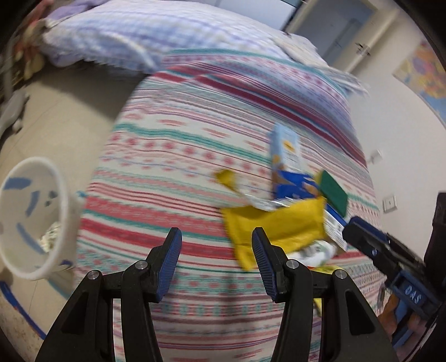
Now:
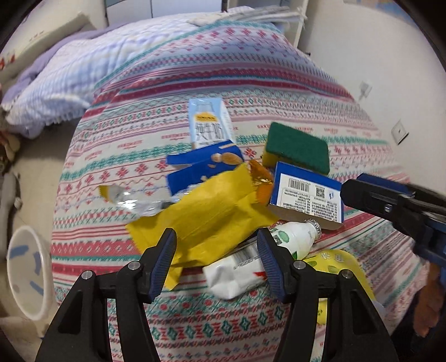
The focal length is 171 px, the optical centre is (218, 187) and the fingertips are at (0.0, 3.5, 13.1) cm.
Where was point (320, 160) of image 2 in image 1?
[342, 207]
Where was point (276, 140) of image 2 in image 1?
[324, 184]
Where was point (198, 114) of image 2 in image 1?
[284, 140]
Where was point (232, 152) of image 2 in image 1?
[314, 186]
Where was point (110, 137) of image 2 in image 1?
[192, 113]
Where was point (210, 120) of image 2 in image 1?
[291, 149]
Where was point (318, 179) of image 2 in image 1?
[338, 219]
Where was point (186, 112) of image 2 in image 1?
[264, 128]
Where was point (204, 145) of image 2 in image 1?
[291, 170]
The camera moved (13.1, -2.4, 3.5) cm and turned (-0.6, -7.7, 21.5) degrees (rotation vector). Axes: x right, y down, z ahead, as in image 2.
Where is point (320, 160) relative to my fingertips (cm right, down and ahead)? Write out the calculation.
Match in image 1: (342, 207)
Lens distortion: too large to triangulate
Depth by eye: about 18.4 cm
Right of the camera: about 12.8 cm
Down from the camera: about -3.4 cm
From the fingertips = (right, down, depth) - fingertips = (12.8, -3.4, 18.4) - (0.0, 3.5, 13.1) = (12.8, -6.9, 5.3) cm
Would the fingertips close on that exact spot? no
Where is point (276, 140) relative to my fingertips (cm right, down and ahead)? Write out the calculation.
Match in image 1: (324, 184)
Lens distortion: too large to triangulate
Depth by eye: about 19.4 cm
Right of the camera: about 7.1 cm
Down from the camera: about -5.7 cm
From the fingertips = (right, down, depth) - fingertips = (7.1, -5.7, 19.4) - (0.0, 3.5, 13.1) = (7.1, -9.2, 6.3) cm
Would the fingertips close on that exact spot? no
